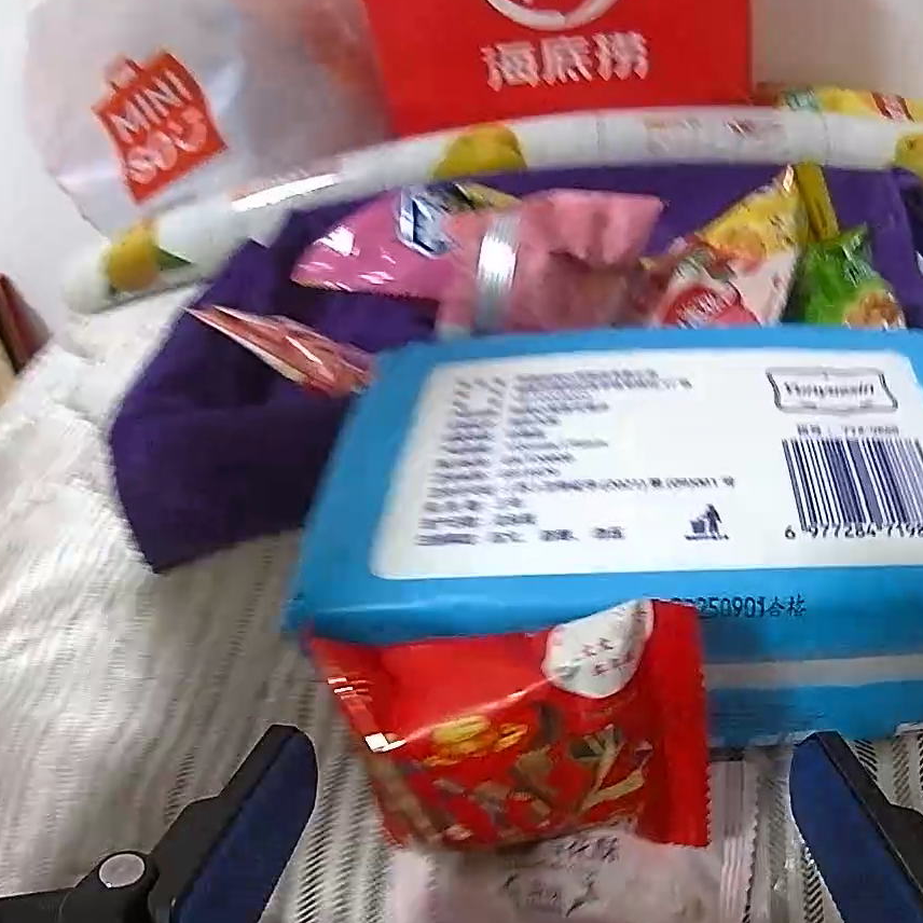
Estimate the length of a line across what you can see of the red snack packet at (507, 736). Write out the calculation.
Physical size ≈ 5.5 cm
Endpoints: (367, 748), (705, 721)
Size in pixels = √((705 - 367)² + (748 - 721)²) = 339 px
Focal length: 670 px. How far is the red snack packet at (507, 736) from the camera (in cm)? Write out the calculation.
Distance = focal length × physical size / size in pixels = 670 × 5.5 / 339 = 10.9 cm
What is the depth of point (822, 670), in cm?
11.6
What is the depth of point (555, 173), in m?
0.31
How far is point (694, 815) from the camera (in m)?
0.11
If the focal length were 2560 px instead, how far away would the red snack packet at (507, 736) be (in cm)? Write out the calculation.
Distance = focal length × physical size / size in pixels = 2560 × 5.5 / 339 = 41.5 cm
